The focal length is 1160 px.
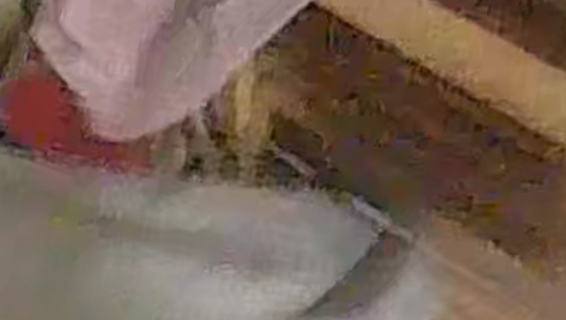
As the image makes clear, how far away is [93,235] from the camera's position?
0.484m

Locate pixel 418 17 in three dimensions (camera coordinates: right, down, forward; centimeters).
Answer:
(4.5, -4.8, 39.4)

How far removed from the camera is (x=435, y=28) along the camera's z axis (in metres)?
0.392

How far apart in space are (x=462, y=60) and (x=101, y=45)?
0.133 meters

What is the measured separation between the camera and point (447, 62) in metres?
0.385

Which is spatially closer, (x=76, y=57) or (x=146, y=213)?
(x=76, y=57)

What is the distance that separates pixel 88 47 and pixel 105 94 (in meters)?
0.020

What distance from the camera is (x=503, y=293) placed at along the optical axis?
0.808m

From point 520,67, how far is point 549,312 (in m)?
0.444

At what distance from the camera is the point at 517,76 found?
1.258 ft

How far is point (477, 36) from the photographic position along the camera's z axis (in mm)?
389

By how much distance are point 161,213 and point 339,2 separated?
144mm

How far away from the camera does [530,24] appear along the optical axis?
51.3 cm

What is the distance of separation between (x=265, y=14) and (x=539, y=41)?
16.4 cm

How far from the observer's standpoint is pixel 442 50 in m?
0.386

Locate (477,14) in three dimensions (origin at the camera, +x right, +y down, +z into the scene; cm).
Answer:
(8.6, -6.5, 52.3)

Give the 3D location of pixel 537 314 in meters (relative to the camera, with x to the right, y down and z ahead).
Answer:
(0.169, 0.102, 0.800)

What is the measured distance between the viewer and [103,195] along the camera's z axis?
0.484 meters

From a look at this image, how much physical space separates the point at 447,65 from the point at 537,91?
3.0cm

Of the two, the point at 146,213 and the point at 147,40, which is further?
the point at 146,213
